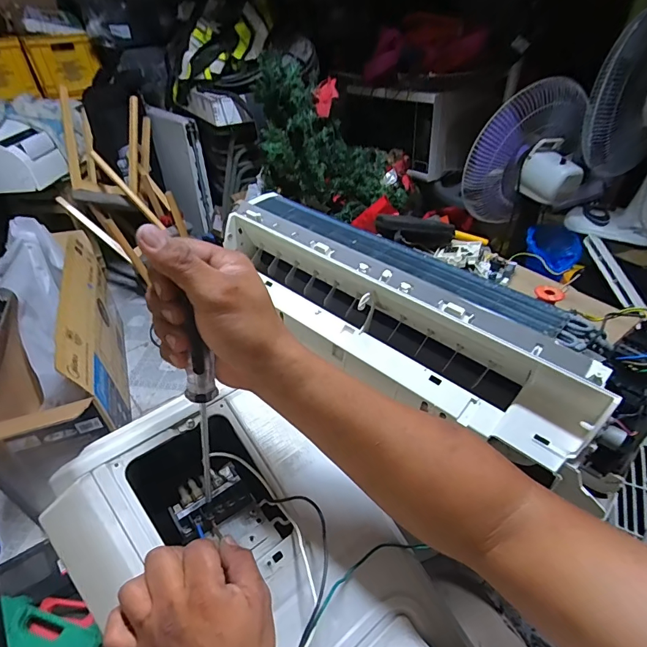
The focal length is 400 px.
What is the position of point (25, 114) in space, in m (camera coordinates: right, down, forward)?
(-1.290, -0.887, 1.865)

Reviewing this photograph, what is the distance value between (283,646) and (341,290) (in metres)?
0.522

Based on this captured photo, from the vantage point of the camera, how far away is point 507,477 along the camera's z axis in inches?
12.13

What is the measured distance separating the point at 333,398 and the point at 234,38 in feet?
6.812

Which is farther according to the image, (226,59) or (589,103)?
(226,59)

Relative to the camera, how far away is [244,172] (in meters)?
2.031

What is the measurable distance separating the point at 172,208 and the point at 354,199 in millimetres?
910

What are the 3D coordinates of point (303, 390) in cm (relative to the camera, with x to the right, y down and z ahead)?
(-1.5, 5.3, 30.7)

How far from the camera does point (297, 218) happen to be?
30.09 inches

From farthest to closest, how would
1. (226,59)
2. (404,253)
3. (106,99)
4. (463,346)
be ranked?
1. (106,99)
2. (226,59)
3. (404,253)
4. (463,346)

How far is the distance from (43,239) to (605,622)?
1979 millimetres

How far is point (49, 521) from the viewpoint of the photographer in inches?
13.61

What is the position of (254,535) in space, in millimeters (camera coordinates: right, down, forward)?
(-68, 208, 370)

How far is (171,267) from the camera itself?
0.882ft

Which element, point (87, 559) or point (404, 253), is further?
point (404, 253)

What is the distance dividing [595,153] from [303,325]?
1040 mm

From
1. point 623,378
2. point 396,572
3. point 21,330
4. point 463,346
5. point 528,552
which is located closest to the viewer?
point 528,552

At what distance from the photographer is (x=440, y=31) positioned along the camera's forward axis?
1.467m

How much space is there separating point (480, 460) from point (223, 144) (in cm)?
203.8

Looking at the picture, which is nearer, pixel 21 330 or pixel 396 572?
pixel 396 572

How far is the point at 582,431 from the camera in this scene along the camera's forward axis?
1.471 feet

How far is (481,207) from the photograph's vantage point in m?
1.393

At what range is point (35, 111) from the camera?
6.345 feet
